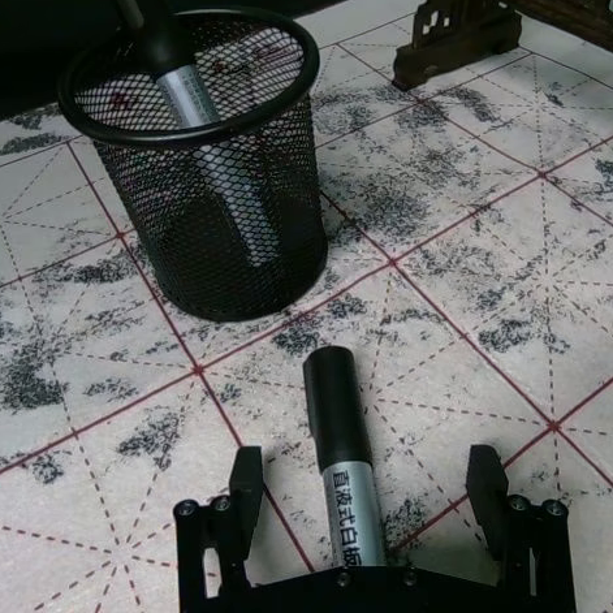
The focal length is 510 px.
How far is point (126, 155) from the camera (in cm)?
15.9
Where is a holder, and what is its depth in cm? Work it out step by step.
Location: (221, 185)
Endpoints: (106, 170), (316, 161)
Size in the image = √((316 - 106)² + (170 - 161)²) = 210 px
Actual size ≈ 7.5 cm
Distance = focal length × actual size / size in the image = 510 × 7.5 / 210 = 18.2 cm
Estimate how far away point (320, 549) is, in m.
0.168
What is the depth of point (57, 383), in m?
0.209
